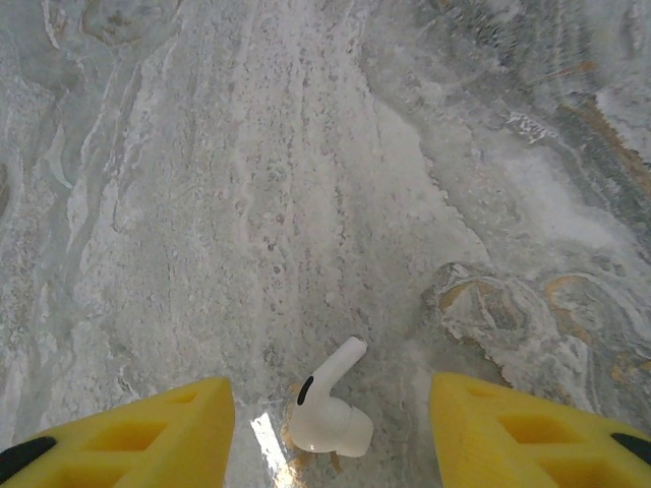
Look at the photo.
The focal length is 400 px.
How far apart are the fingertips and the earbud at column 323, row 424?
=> 1.7 centimetres
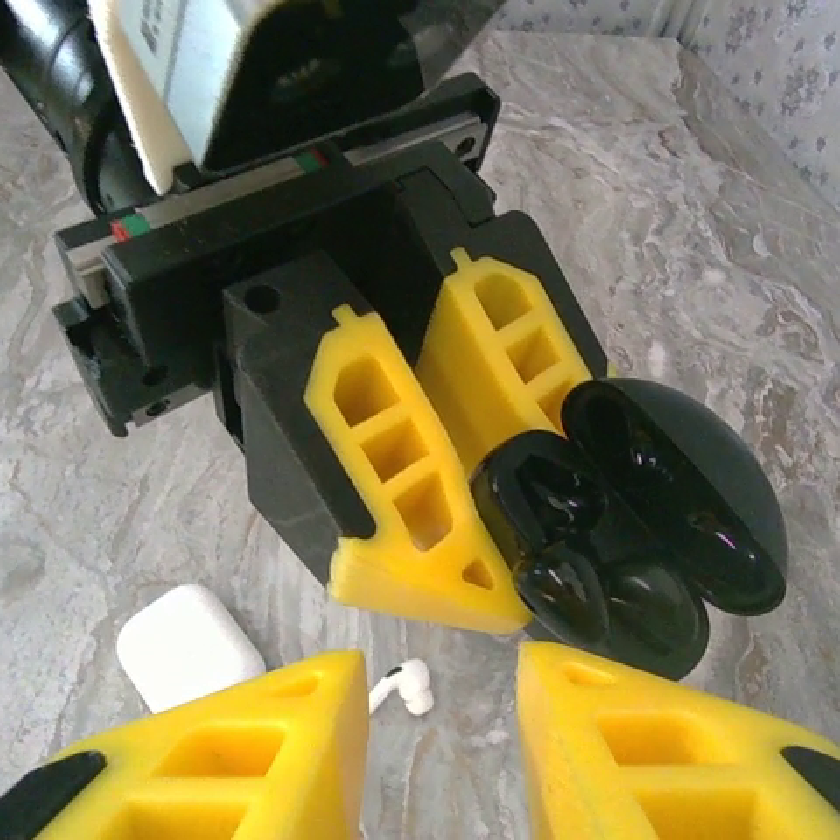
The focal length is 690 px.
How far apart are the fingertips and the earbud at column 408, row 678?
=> 21.1 centimetres
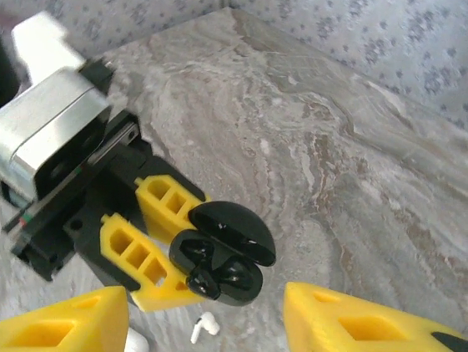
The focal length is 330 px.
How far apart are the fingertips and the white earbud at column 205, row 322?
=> 25.4 centimetres
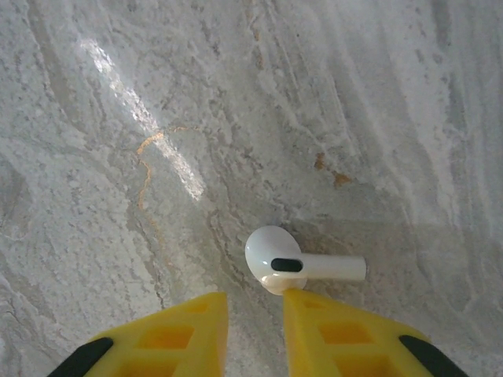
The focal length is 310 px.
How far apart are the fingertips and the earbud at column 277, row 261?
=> 1.7 centimetres
